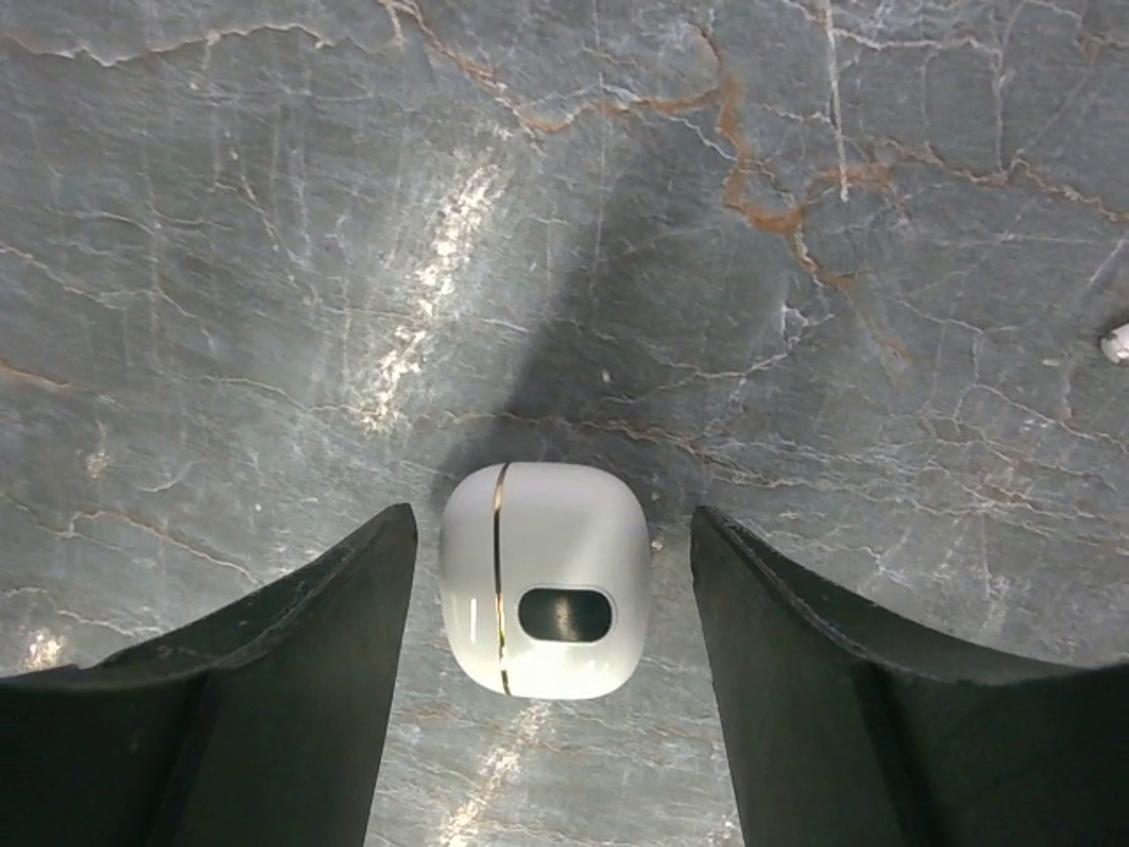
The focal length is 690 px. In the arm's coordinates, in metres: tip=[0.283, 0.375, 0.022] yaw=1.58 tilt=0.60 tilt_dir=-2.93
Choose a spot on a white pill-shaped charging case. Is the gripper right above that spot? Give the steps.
White pill-shaped charging case: pixel (542, 542)
Spot straight below the gripper: (552, 521)
Offset right in the picture ≈ 0.000 m
Offset up in the picture ≈ 0.001 m
Picture right, in the arm's axes = (cos(yaw), sin(yaw)) = (cos(1.58), sin(1.58)) = (-0.009, 1.000)
Picture up, in the arm's axes = (-sin(yaw), cos(yaw)) = (-1.000, -0.009)
Move = offset right × picture right + offset up × picture up = 0.000 × (-0.009, 1.000) + 0.001 × (-1.000, -0.009) = (-0.001, 0.000) m
New position = tip + move = (0.283, 0.375) + (-0.001, 0.000) = (0.282, 0.375) m
Distance to move = √((-0.001)² + 0.000²) = 0.001 m
Lined up (within 0.02 m)? 0.001 < 0.02, so yes
